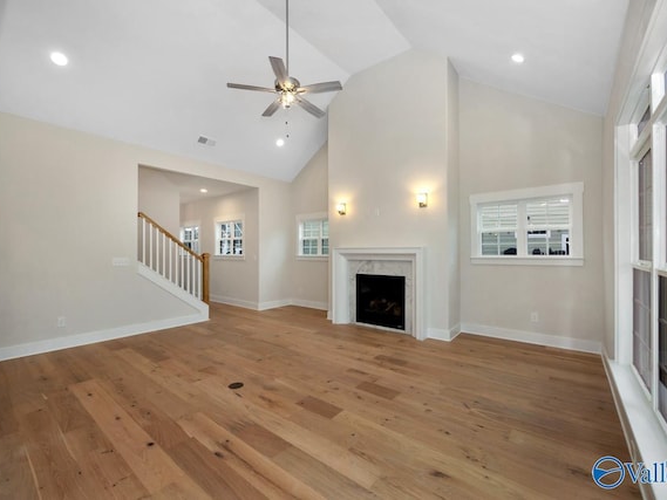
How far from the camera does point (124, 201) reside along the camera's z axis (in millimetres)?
4687

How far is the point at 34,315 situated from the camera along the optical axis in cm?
396

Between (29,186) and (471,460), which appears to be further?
(29,186)

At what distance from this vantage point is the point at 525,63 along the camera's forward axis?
3.40 meters

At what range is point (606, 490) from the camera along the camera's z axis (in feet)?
5.21

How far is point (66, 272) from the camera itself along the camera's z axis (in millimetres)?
4184

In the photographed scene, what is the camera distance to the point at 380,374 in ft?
10.4

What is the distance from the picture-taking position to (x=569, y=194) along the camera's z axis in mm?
3858

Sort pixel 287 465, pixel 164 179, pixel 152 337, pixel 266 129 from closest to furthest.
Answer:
pixel 287 465, pixel 152 337, pixel 266 129, pixel 164 179

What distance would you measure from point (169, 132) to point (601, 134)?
6.09 m

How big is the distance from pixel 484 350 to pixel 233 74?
5.23m

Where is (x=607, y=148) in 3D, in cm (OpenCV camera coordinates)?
(286, -106, 307)

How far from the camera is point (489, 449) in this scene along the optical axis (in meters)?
1.94

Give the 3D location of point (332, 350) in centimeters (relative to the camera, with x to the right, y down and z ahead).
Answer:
(-1, 132, 392)

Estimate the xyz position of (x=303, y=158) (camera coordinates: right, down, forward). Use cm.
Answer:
(-69, -208, 683)

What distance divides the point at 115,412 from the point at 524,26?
497cm

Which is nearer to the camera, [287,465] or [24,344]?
[287,465]

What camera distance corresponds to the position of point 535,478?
1.68 meters

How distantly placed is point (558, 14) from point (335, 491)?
12.7 feet

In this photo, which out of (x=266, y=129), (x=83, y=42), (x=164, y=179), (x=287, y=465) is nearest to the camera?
(x=287, y=465)

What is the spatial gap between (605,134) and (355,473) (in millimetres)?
4225

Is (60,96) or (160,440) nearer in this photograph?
(160,440)

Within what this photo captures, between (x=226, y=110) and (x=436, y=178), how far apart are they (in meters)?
3.53
